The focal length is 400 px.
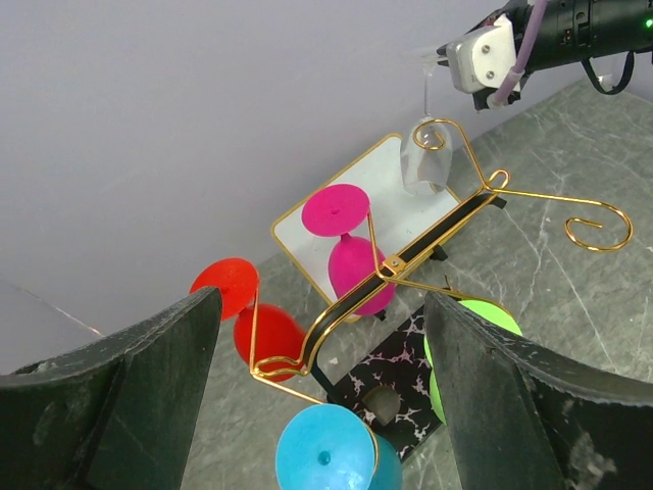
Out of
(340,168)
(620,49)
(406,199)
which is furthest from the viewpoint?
(340,168)

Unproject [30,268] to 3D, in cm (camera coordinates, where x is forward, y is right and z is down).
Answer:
(61.0, -45.6, 3.3)

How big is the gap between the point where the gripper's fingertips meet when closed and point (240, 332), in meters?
0.33

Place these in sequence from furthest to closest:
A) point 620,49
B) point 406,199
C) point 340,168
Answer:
point 340,168 > point 406,199 > point 620,49

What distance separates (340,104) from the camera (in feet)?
2.19

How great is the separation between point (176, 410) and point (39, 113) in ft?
1.77

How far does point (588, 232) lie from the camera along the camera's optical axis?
649mm

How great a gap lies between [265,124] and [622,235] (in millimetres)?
593

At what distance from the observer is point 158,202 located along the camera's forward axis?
637 mm

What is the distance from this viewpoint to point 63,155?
0.53 meters

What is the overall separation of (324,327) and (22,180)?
0.46 meters

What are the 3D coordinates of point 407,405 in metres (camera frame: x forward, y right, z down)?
(0.552, 0.114, 0.219)

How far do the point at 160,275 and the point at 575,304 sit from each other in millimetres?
690

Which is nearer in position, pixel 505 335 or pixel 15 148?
pixel 505 335

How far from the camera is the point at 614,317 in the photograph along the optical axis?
55.8 centimetres

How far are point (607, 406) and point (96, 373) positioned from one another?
80 millimetres

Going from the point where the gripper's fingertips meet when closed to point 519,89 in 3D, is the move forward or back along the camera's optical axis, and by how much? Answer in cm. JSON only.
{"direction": "forward", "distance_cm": 18.7}

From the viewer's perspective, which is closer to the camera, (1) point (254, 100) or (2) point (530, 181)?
(1) point (254, 100)

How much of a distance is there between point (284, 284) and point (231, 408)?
0.784 feet

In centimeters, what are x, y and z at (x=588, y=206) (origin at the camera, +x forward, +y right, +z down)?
(67.5, 44.8, -7.0)

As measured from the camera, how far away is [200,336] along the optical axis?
124mm

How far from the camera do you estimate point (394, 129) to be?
0.75 meters

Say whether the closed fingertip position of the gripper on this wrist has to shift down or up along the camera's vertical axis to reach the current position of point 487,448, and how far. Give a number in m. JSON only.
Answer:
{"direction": "down", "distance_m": 0.025}

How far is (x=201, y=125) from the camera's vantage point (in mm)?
588

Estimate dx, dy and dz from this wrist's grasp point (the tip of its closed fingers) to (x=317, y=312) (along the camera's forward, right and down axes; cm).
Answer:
(55.9, -1.5, 9.7)

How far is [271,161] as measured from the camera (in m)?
0.68
